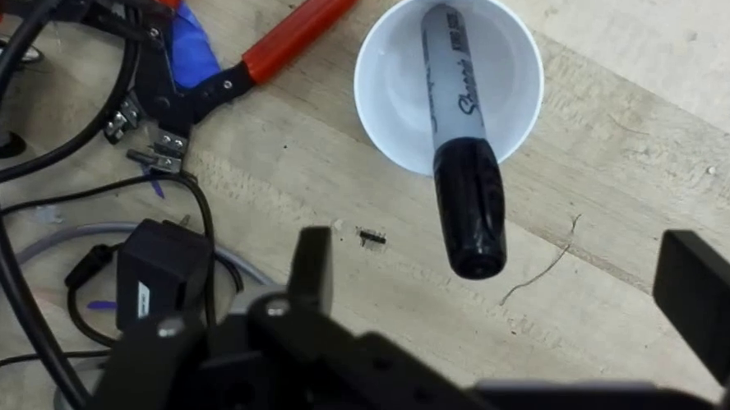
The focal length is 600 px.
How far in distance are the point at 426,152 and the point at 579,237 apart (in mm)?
112

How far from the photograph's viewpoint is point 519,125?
23.3 centimetres

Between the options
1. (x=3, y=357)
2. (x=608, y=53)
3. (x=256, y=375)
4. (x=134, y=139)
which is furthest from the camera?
(x=3, y=357)

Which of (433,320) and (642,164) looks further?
(433,320)

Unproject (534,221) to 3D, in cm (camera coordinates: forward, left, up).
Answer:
(32.1, -9.1, -0.9)

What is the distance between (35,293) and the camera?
0.384 metres

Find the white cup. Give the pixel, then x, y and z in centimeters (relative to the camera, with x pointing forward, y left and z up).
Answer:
[380, 103], at (27.6, -0.7, 4.7)

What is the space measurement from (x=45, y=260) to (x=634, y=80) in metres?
0.351

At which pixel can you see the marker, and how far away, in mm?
(451,85), 240 mm

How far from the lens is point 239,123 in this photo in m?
0.331

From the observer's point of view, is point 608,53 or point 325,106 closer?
point 608,53

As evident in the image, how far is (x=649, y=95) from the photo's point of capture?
0.966 ft

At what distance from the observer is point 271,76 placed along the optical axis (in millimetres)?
321

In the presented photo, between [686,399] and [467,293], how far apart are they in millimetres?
246

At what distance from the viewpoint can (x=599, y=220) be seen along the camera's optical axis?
1.036 ft

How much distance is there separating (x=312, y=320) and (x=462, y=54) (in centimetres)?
17.1

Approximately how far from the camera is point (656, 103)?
29.5 cm

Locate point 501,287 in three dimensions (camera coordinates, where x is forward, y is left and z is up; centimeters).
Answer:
(33.5, -7.6, -4.6)

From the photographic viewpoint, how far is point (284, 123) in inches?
12.89
